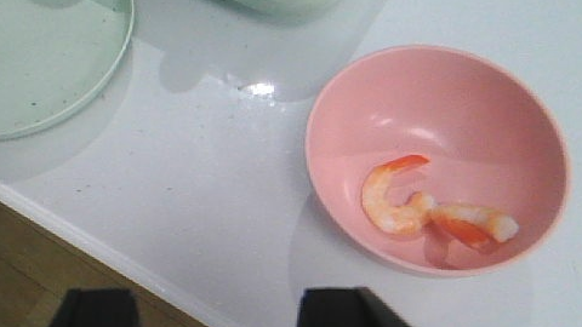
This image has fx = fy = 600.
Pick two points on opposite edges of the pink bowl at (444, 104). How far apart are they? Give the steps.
True size ≈ 13.4 cm
Edge pixels: (307, 161), (566, 161)
Apparent size = 566 - 307 = 259 px
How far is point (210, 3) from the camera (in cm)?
43.6
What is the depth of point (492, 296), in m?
0.341
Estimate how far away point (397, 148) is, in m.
0.372
